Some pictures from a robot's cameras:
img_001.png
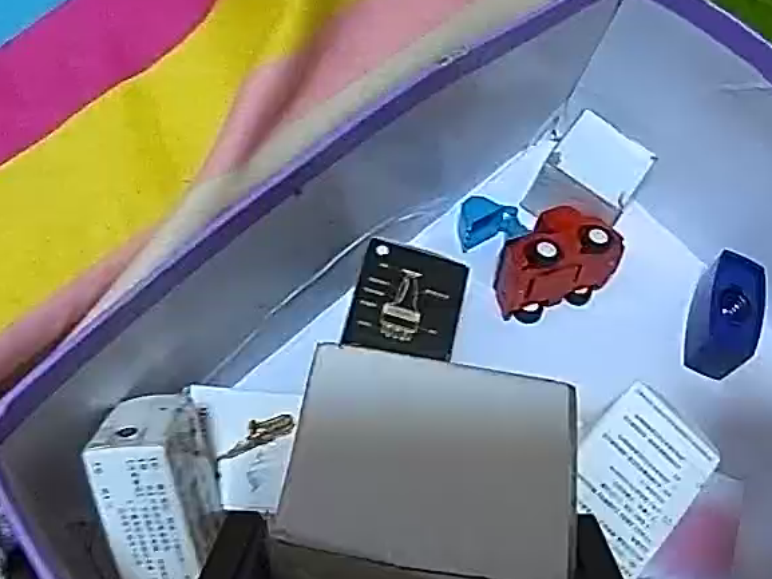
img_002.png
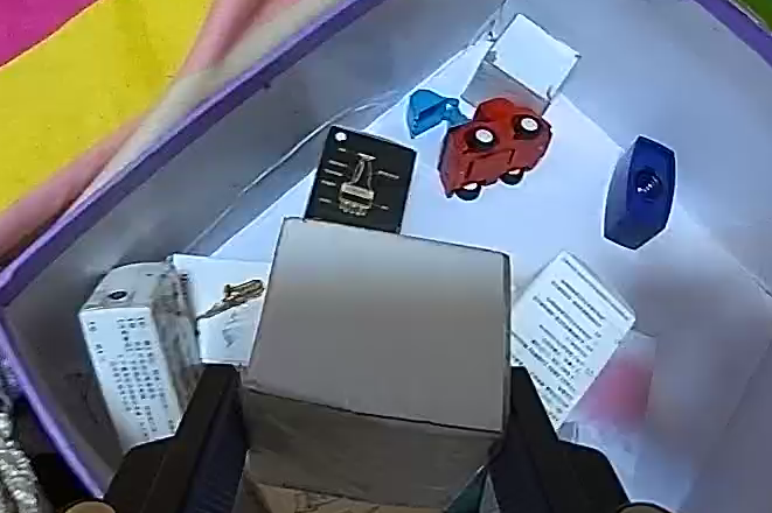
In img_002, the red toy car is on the right.
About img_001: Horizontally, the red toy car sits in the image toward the right.
